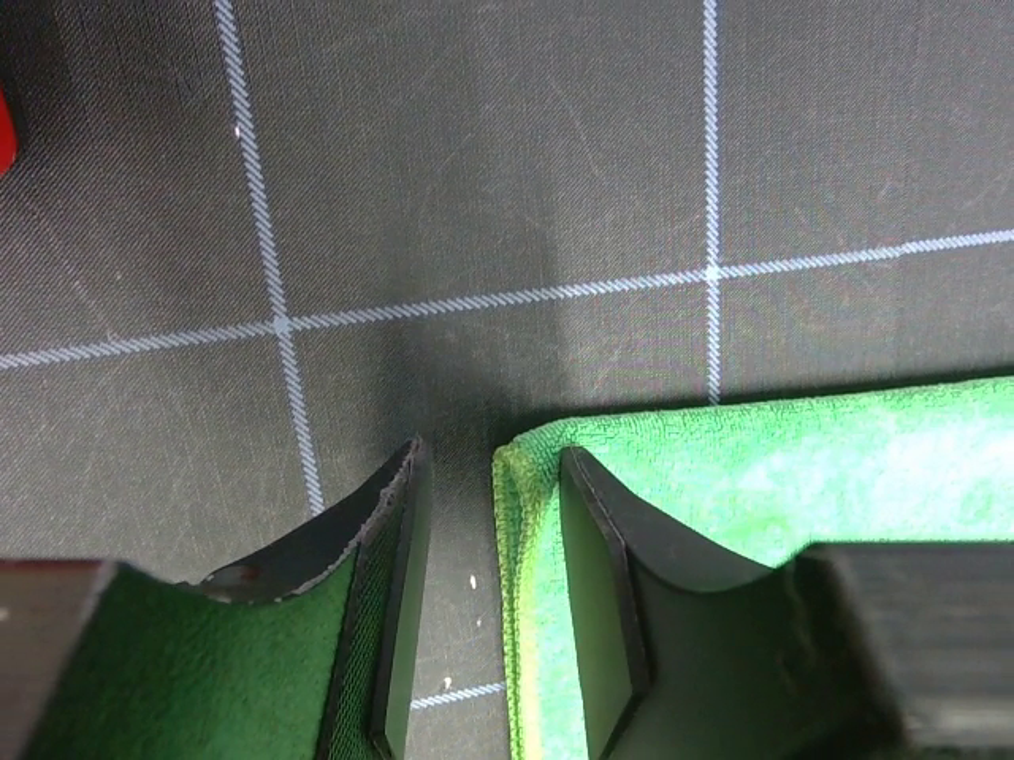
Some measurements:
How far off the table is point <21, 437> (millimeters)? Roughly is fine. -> Its height is 0 mm.
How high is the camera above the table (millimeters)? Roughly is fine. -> The camera is at 145 mm.
